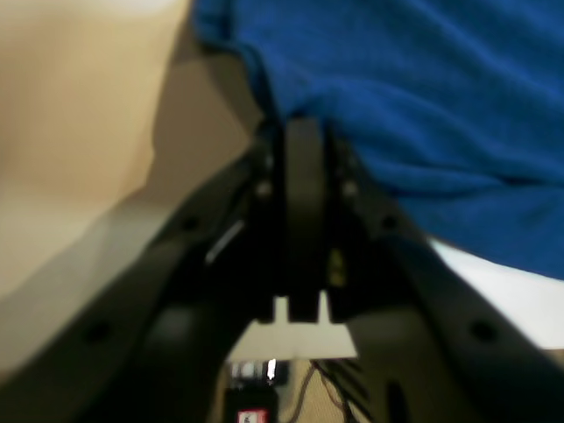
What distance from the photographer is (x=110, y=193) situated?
15.3 centimetres

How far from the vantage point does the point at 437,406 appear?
0.065 meters

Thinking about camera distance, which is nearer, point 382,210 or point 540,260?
point 382,210

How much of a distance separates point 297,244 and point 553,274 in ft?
0.494

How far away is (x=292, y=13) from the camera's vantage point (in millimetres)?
160

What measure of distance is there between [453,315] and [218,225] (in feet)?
0.135

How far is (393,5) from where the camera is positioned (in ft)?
0.540

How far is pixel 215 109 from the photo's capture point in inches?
6.18

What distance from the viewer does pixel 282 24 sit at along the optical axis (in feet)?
0.520

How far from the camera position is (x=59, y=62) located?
14.3 centimetres

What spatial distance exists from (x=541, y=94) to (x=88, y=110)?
168mm

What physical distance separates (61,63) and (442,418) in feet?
0.456

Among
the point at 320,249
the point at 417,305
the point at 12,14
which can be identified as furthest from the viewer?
the point at 12,14

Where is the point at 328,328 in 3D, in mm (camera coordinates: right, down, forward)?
(17, 43, 179)

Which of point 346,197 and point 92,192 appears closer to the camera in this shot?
point 346,197

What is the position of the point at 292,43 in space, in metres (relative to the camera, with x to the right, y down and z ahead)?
(0.004, -0.058, 0.159)

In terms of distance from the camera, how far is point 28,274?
150 millimetres

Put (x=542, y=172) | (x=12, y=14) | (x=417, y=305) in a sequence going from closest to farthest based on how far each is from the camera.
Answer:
(x=417, y=305), (x=12, y=14), (x=542, y=172)

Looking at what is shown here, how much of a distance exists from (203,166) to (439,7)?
10.6cm

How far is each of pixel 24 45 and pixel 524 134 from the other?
0.181m

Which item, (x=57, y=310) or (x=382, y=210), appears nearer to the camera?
(x=382, y=210)

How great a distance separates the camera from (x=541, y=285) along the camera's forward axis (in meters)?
0.200

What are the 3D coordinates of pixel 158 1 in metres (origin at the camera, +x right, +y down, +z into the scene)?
(-0.039, -0.067, 0.148)
